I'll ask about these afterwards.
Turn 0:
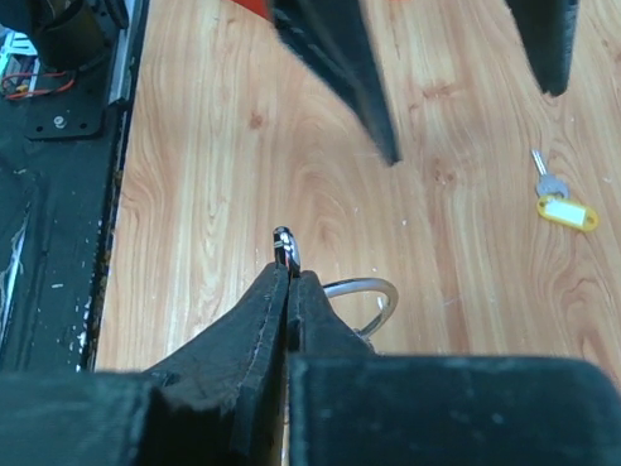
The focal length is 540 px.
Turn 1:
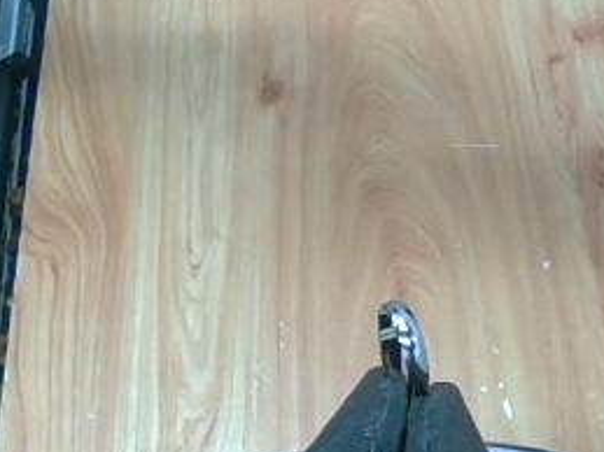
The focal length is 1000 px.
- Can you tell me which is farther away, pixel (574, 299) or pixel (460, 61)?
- pixel (460, 61)
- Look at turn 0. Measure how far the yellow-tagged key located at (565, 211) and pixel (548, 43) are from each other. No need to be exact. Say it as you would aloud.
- twenty-four centimetres
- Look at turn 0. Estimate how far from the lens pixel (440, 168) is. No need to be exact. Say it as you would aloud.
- forty-six centimetres
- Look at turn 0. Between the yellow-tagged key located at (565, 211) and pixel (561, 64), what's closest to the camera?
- pixel (561, 64)
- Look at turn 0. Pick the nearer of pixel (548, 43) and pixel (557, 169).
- pixel (548, 43)
